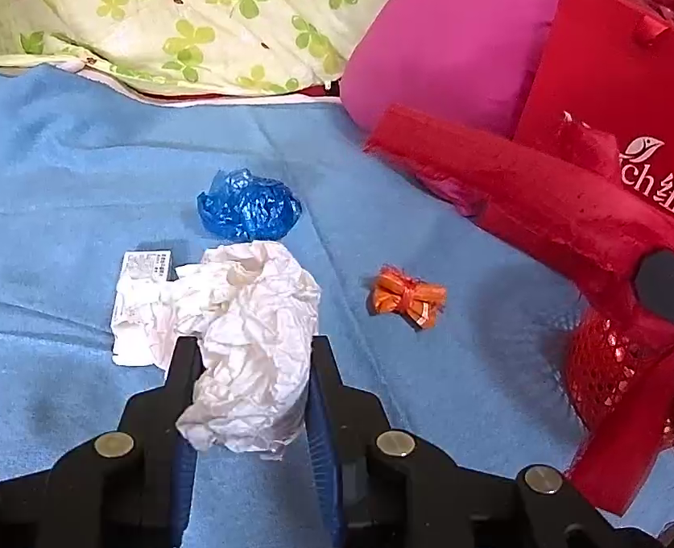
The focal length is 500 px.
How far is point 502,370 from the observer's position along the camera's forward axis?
1.473 feet

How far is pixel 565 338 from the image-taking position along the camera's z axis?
1.647 ft

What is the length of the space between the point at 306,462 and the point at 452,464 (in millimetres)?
287

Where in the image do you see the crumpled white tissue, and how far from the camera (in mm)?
[248, 341], 103 mm

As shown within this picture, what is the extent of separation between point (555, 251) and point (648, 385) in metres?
0.47

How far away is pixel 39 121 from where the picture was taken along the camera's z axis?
1.879 ft

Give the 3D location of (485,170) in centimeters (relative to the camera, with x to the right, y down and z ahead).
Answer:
(4.7, -3.1, 14.7)

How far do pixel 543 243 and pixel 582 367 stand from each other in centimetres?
19.5

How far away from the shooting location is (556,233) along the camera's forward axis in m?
0.14

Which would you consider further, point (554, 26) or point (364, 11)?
point (364, 11)

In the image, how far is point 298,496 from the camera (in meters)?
0.32

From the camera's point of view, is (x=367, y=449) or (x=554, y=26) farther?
(x=554, y=26)

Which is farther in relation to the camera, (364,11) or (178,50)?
(364,11)

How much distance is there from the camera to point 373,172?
0.68 meters

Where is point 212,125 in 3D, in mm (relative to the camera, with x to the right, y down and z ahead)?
(-186, -226, 712)

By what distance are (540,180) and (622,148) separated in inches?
15.90

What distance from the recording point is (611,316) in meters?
0.15

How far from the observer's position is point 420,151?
0.510ft
